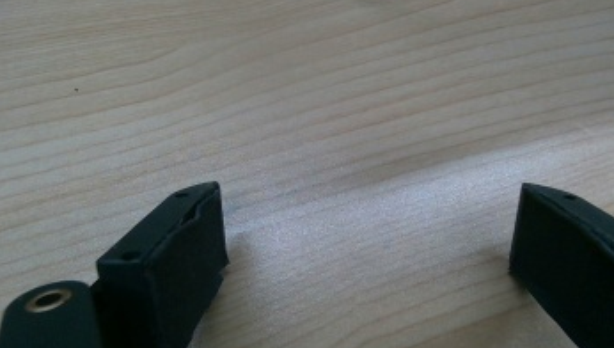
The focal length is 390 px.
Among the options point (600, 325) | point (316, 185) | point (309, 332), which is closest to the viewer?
point (600, 325)

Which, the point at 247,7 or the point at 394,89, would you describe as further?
the point at 247,7

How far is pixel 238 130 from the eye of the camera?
12.7 centimetres

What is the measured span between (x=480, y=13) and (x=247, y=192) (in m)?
0.116

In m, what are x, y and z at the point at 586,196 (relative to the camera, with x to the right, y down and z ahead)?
(0.083, 0.007, 0.108)

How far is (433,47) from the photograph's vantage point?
14.2 cm

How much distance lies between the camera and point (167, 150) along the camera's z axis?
0.124 m

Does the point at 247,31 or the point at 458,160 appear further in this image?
the point at 247,31

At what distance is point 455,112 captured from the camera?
0.126 m

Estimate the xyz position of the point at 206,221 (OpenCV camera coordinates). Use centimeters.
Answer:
(-2.1, 1.0, 8.1)

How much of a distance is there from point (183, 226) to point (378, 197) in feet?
0.193

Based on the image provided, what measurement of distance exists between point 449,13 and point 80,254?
15.2cm

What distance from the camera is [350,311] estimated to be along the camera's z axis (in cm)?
9.6

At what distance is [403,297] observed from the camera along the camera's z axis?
9.7cm

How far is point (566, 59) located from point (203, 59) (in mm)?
133

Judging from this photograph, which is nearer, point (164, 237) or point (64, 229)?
point (164, 237)

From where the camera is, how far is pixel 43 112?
13.4 cm

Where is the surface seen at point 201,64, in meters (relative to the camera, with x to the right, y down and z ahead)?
(-0.038, -0.039, 0.142)

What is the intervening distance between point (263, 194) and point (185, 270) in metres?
0.045

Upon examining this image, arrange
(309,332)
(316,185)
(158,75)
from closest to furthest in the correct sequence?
1. (309,332)
2. (316,185)
3. (158,75)

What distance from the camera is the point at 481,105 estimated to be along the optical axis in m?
0.127

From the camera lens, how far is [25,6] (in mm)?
164

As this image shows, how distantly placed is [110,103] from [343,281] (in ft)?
0.323
